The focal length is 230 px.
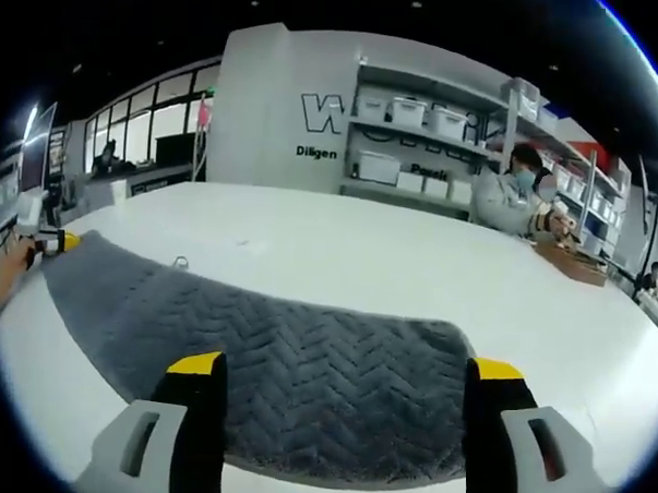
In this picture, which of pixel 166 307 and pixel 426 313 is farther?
pixel 426 313

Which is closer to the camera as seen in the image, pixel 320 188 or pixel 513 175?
pixel 513 175

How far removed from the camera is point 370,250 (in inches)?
17.10

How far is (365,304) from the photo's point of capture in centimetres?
26.7

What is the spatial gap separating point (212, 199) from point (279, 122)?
207.1 centimetres

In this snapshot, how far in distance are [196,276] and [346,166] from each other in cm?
238.6

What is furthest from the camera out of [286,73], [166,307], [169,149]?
[169,149]

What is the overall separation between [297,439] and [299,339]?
9.4cm

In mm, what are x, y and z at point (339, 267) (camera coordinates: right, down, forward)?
(17, 32, 351)

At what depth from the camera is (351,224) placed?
1.897ft

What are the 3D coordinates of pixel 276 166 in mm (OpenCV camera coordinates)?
(-611, -933, 2529)

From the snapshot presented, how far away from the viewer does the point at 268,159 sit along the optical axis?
2.50 m

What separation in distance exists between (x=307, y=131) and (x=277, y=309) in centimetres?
252.7

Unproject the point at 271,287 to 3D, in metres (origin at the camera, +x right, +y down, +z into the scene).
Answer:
(-0.072, 0.051, 0.279)

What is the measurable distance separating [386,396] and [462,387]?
67 millimetres

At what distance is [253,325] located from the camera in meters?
0.20

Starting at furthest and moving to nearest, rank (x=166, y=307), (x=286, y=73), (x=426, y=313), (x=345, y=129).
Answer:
(x=286, y=73) > (x=345, y=129) > (x=426, y=313) > (x=166, y=307)

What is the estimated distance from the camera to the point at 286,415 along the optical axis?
12.2 cm

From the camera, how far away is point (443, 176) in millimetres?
2300

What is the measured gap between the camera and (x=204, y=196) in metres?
0.72

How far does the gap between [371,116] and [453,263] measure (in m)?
1.85

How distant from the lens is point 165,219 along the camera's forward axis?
46.8cm
